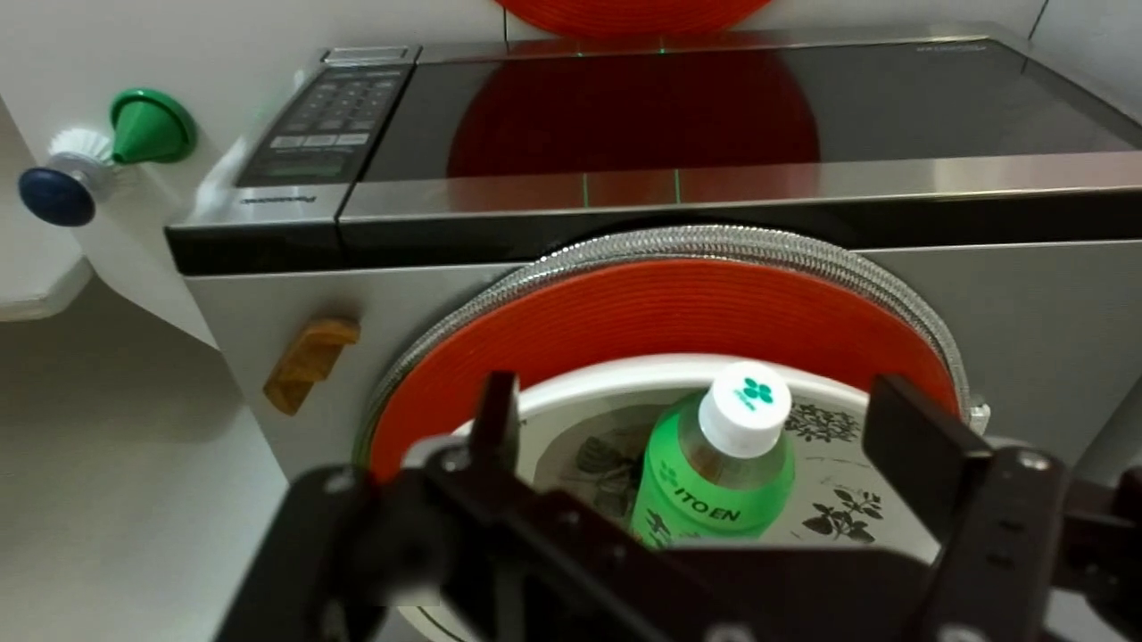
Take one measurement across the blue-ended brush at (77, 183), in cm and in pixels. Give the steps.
Actual size ≈ 6.6 cm
Edges: (49, 150), (95, 204)
Apparent size = sqrt((95 - 49)^2 + (204 - 150)^2) = 71 px
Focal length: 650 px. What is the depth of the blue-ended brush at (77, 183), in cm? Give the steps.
Depth = focal length * actual size / apparent size = 650 * 6.6 / 71 = 60.4 cm
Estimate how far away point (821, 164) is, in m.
0.347
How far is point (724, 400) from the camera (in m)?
0.244
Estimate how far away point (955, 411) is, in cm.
37.7
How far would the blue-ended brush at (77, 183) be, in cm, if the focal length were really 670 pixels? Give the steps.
Depth = focal length * actual size / apparent size = 670 * 6.6 / 71 = 62.3 cm
